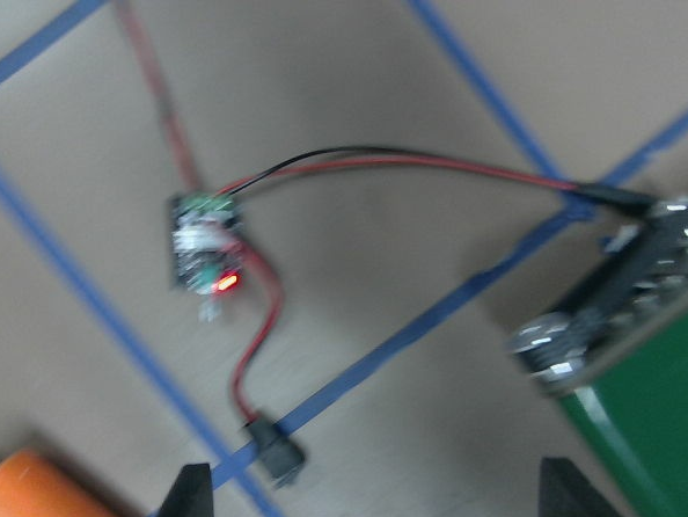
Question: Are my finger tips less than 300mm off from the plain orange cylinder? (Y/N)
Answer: Y

